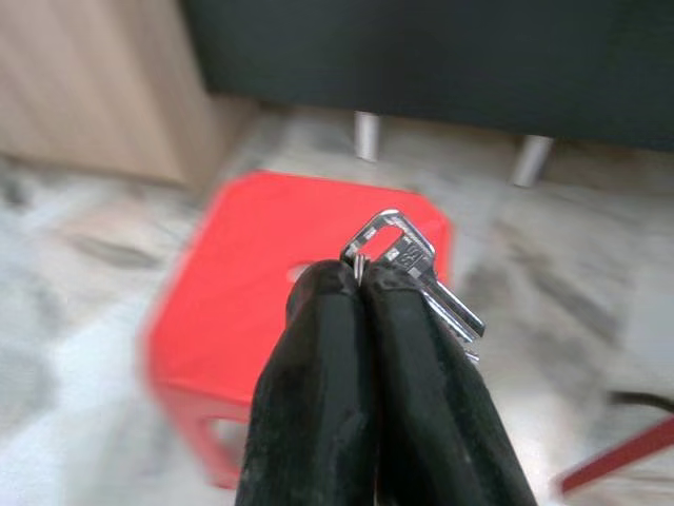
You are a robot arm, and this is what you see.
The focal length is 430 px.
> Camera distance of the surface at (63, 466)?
about 74 centimeters
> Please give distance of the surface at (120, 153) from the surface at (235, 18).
about 40 centimeters
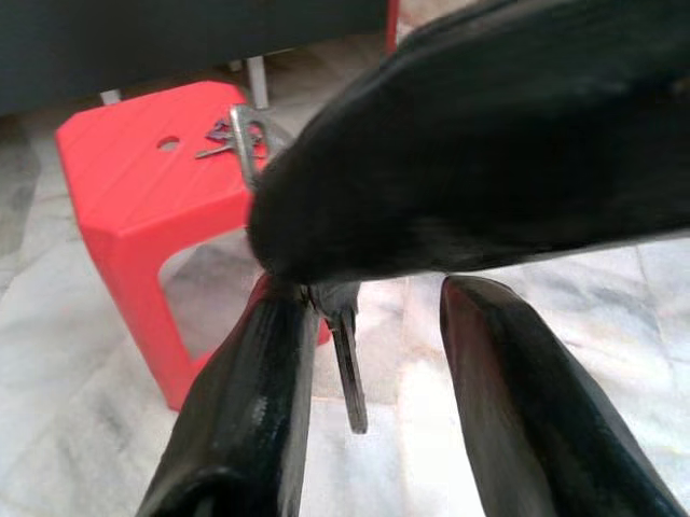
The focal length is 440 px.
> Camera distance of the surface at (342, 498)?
about 75 centimeters
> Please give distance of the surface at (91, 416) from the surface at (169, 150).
about 55 centimeters
